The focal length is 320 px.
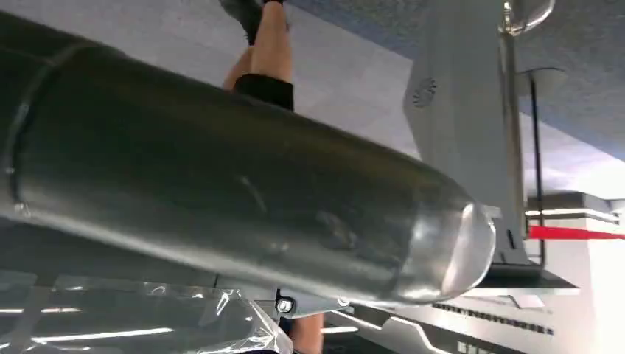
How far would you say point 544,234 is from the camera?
1118 mm

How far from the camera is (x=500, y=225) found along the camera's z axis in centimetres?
78.6

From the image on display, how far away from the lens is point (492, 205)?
2.601ft
